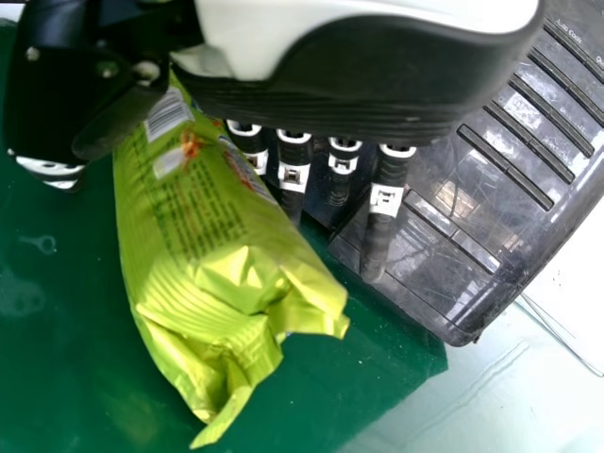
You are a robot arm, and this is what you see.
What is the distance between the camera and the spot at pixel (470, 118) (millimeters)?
Around 169 mm.
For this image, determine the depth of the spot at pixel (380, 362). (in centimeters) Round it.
Around 16 cm.
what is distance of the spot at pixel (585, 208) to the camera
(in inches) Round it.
Around 6 in.
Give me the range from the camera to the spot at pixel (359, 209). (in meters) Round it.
Around 0.20 m.
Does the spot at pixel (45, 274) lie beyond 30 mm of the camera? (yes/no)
Yes.
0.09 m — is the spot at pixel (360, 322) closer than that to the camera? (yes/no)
No.
